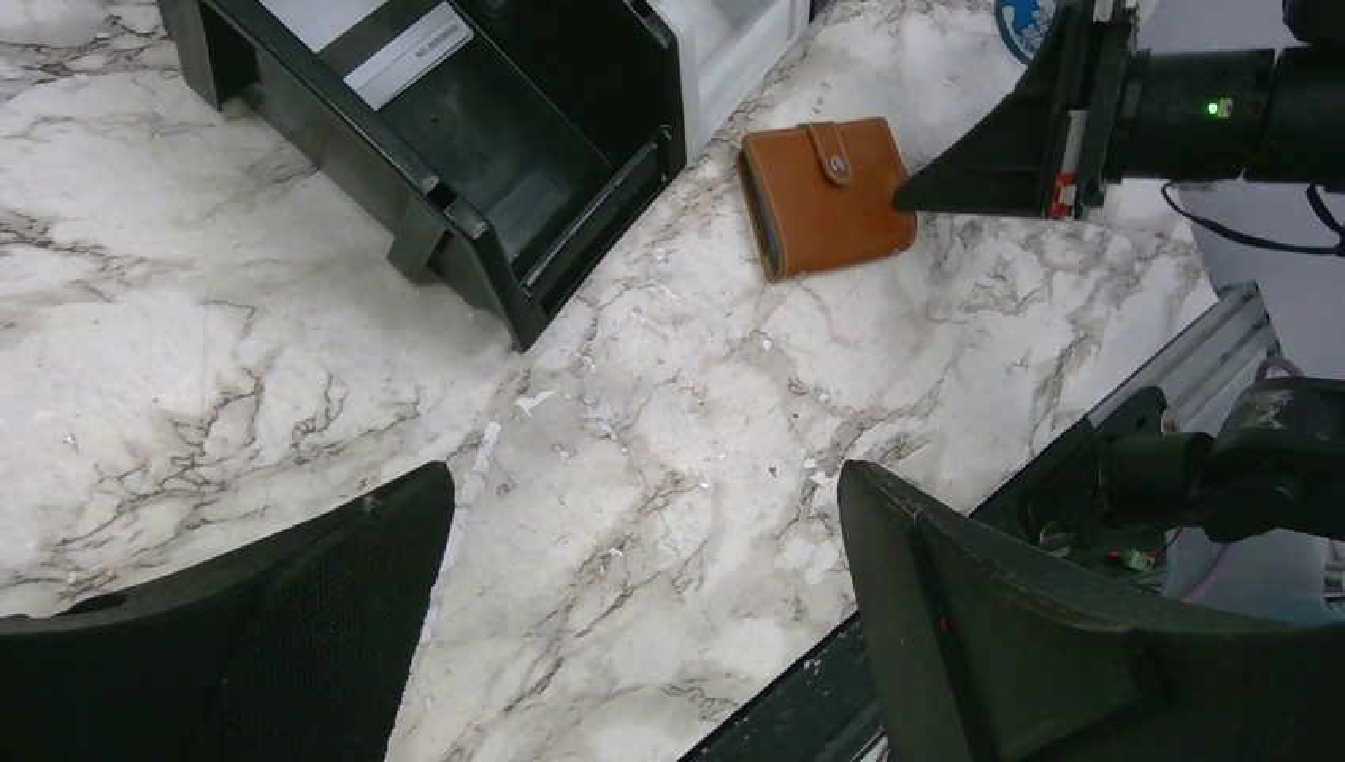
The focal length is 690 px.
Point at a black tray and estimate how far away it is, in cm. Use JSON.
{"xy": [511, 162], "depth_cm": 30.4}
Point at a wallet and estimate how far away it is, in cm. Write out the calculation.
Pixel: (823, 173)
Edge pixels: (813, 125), (841, 266)
Apparent span = sqrt((841 - 813)^2 + (266 - 125)^2) = 144 px
True span: about 7.8 cm
Distance = focal length * true span / apparent span = 690 * 7.8 / 144 = 37.4 cm
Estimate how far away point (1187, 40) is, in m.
0.579
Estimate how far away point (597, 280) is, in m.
0.321
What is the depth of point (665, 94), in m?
0.281
